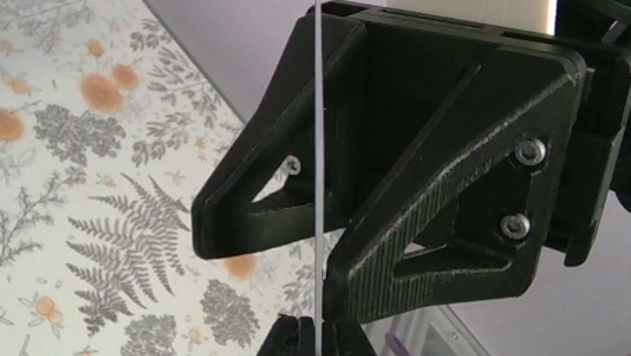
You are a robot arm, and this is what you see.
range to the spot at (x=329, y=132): 0.168 m.
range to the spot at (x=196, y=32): 0.731 m.
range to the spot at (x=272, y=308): 0.565 m.
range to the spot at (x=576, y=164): 0.172 m.
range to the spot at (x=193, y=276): 0.515 m.
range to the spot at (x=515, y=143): 0.137 m.
